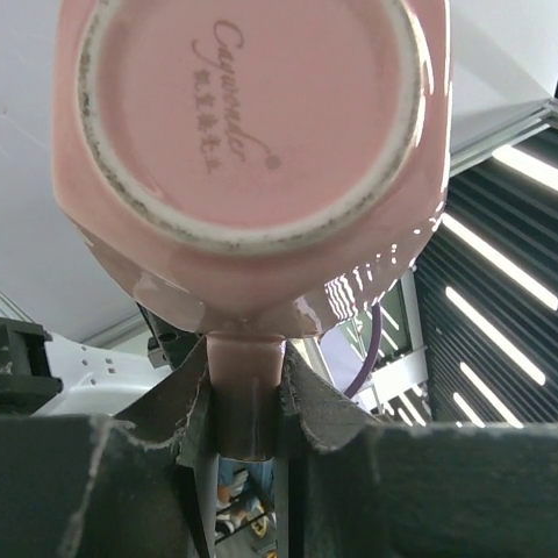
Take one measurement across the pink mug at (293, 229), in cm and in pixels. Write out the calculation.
True size ≈ 6.0 cm
Edges: (79, 229), (435, 229)
Apparent size = 435 - 79 = 356 px
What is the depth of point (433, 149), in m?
0.074
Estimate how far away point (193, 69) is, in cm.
6.7
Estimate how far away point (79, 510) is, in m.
0.037
